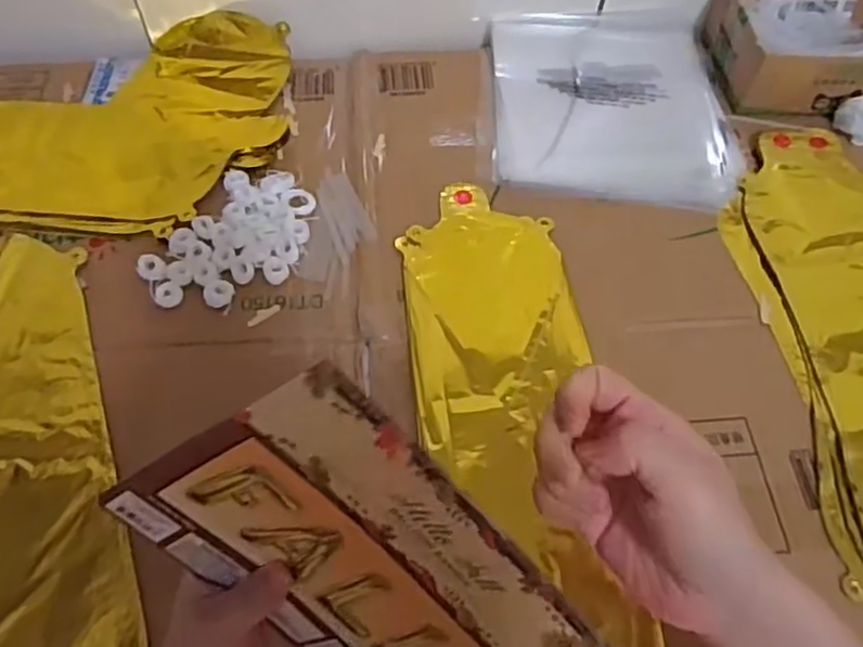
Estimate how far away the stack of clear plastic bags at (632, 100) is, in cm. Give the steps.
Opposite edges: (494, 160), (745, 162)
Physical size ≈ 23.6 cm
Apparent size = √((745 - 494)² + (162 - 160)²) = 251 px
Focal length ≈ 710 px
Depth = focal length × physical size / apparent size = 710 × 23.6 / 251 = 66.8 cm
